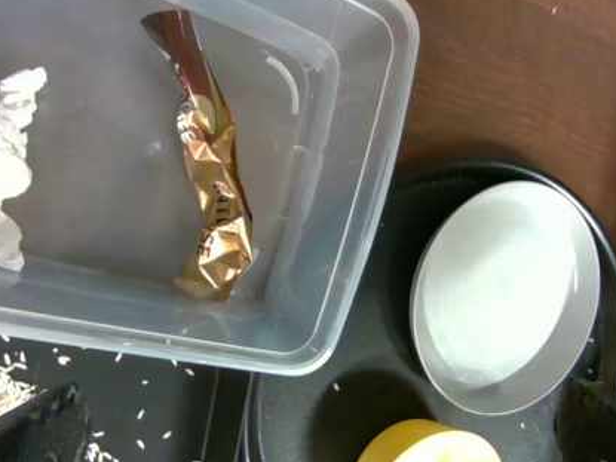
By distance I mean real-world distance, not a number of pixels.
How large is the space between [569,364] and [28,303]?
0.401 m

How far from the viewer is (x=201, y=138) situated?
0.267 metres

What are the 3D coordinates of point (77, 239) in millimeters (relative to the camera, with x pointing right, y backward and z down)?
(-132, -280, 5)

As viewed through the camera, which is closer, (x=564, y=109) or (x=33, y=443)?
(x=33, y=443)

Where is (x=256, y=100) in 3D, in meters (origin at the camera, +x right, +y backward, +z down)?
(-0.033, -0.308, -0.083)

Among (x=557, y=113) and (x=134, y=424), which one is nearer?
(x=134, y=424)

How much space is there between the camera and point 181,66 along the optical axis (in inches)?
9.98

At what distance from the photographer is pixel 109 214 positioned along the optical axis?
0.285 meters

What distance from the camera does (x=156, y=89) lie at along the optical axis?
28.8 centimetres

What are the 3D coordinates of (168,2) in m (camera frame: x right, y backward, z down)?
(-0.081, -0.285, -0.134)

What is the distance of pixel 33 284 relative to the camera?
242 millimetres

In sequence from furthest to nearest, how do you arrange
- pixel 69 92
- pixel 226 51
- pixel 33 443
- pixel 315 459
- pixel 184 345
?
pixel 315 459 > pixel 226 51 > pixel 69 92 > pixel 184 345 > pixel 33 443

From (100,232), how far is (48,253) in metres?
0.030

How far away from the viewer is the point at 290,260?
0.310 m

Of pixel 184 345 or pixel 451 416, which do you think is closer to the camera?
pixel 184 345

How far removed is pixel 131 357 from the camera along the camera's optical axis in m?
0.296

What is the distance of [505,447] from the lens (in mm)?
410

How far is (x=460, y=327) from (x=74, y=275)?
0.913 feet

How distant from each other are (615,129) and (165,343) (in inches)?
16.96

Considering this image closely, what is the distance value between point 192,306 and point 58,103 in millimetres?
135

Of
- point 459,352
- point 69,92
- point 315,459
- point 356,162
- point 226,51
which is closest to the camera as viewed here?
point 356,162

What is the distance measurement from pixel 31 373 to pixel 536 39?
0.434 metres

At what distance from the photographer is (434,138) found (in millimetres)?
361
